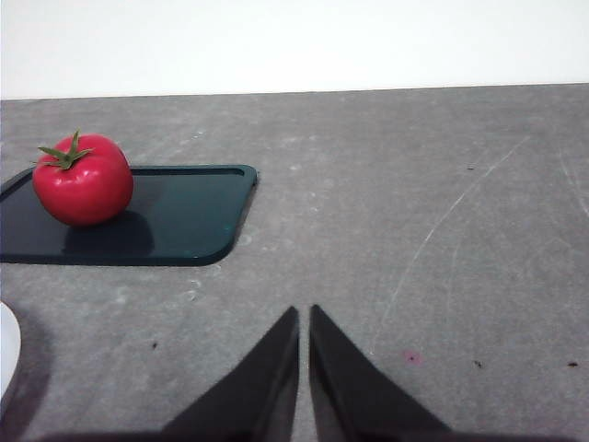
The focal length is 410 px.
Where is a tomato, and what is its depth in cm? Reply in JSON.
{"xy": [83, 179], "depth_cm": 34.5}
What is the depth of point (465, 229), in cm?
35.1
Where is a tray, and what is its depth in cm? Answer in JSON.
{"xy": [182, 216], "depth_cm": 38.4}
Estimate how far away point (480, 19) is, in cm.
62.2
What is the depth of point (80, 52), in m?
0.687
